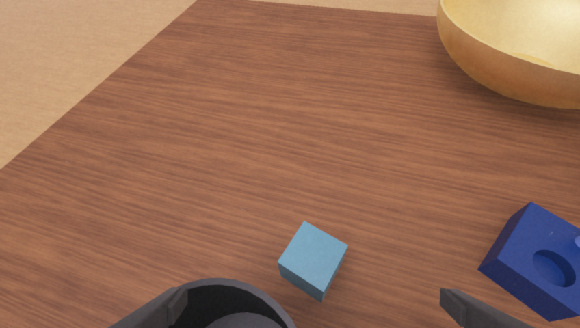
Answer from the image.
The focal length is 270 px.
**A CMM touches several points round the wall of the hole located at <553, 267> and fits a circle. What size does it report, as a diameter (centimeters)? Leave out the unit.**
2

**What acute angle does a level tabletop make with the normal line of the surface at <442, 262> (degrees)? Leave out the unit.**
90

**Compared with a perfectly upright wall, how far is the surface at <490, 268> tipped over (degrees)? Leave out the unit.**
0

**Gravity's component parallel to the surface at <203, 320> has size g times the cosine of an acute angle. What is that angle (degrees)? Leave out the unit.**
0

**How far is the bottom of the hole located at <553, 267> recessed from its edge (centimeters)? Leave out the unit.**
1

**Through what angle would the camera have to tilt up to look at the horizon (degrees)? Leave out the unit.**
53

